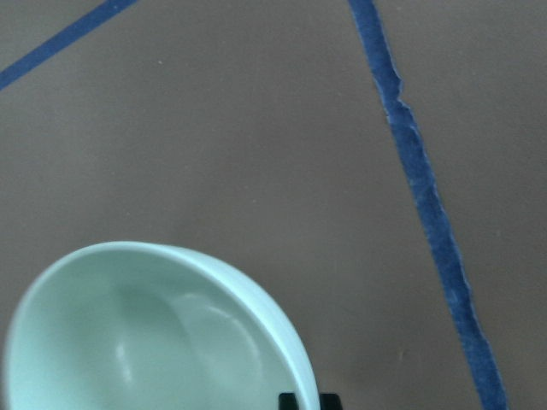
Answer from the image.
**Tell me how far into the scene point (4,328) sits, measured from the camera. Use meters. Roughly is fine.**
0.25 meters

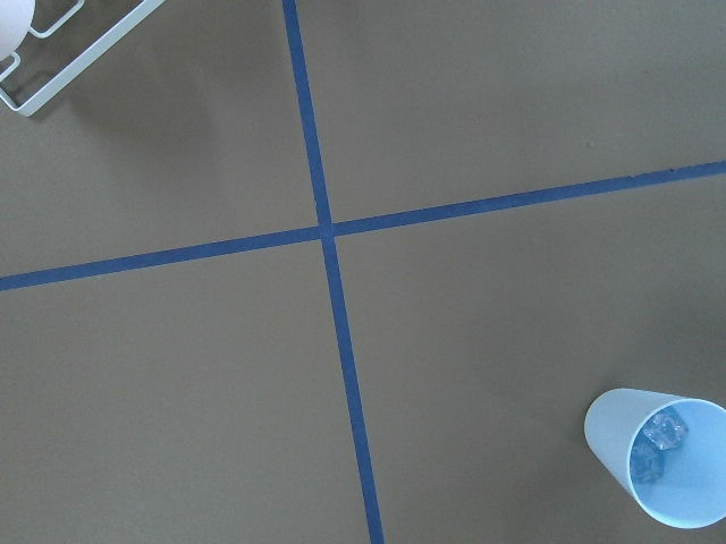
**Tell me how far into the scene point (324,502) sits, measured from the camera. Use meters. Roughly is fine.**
0.38 meters

